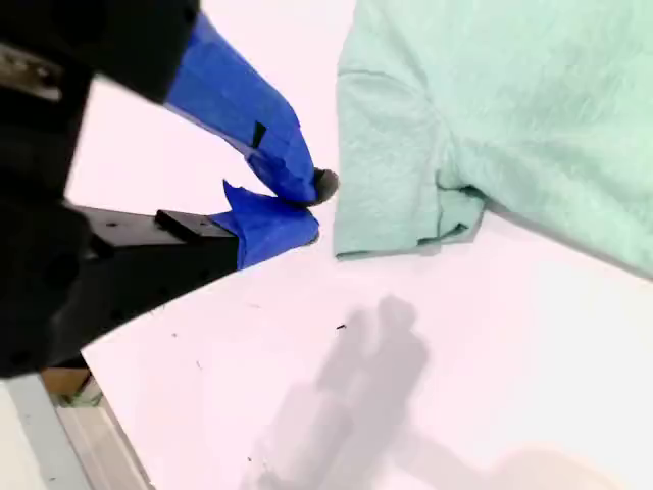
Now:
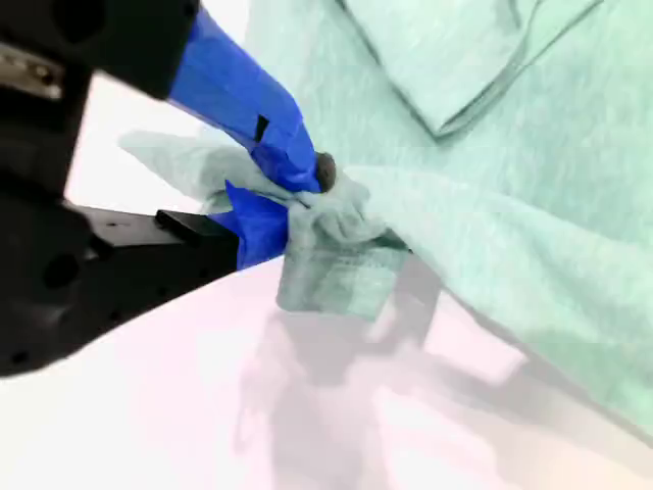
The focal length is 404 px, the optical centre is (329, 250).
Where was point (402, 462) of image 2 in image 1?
[432, 271]
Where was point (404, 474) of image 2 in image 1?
[431, 279]
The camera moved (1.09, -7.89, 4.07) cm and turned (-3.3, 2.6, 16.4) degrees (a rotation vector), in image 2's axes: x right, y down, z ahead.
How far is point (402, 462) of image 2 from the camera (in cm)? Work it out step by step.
Same point in image 1: (432, 271)
Lens distortion: small
Corrected for the turn = (432, 271) rotated by (3.3, -2.6, -16.4) degrees = (411, 221)
Parallax in y = 221 − 462 = -241 px
Pixels from centre = 221 − 250 = -29 px
Depth = (focal length × move down − pixels from centre × move ahead) ÷ parallax = (404 × (-7.89) − (-29) × 4.07) ÷ (-241) = (-3187.56 − (-118.03)) ÷ (-241) = -3069.53 ÷ (-241) = 12.7 cm
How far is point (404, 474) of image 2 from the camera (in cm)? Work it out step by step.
Same point in image 1: (431, 279)
Lens distortion: small
Corrected for the turn = (431, 279) rotated by (3.3, -2.6, -16.4) degrees = (413, 229)
Parallax in y = 229 − 474 = -245 px
Pixels from centre = 229 − 250 = -21 px
Depth = (focal length × move down − pixels from centre × move ahead) ÷ parallax = (404 × (-7.89) − (-21) × 4.07) ÷ (-245) = (-3187.56 − (-85.47)) ÷ (-245) = -3102.09 ÷ (-245) = 12.7 cm
